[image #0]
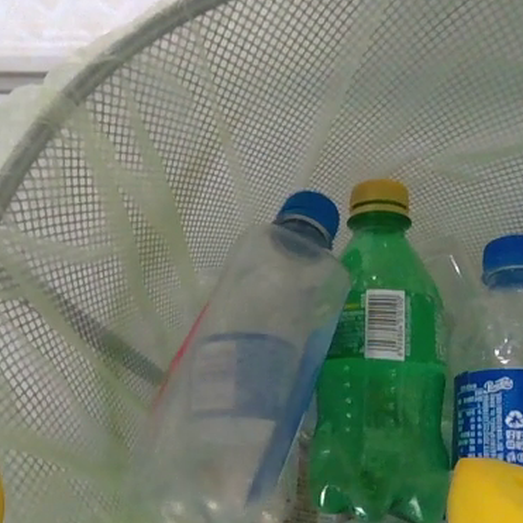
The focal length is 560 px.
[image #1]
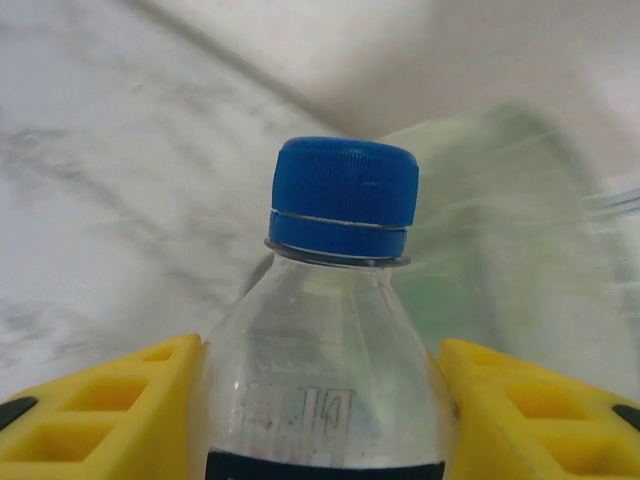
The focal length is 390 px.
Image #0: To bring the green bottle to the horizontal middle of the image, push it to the left.
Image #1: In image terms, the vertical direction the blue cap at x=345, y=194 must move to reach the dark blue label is down.
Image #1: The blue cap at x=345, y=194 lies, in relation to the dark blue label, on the right side of it in the image.
